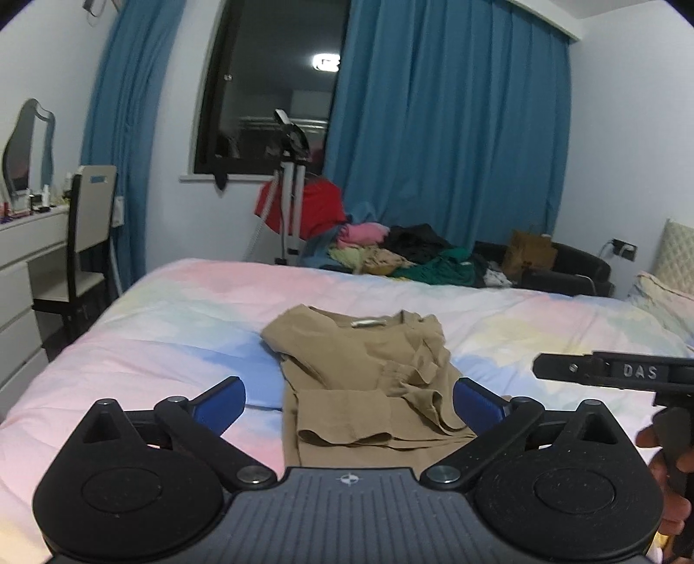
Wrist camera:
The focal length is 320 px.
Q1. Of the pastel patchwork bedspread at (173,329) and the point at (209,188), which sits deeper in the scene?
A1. the point at (209,188)

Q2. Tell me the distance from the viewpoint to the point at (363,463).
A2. 10.8 inches

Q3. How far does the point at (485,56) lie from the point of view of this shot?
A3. 57.7 inches

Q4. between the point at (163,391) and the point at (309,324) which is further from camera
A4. the point at (309,324)

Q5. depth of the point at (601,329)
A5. 28.1 inches

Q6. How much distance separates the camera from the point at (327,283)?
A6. 28.7 inches

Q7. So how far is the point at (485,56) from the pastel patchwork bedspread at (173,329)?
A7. 85.0 inches

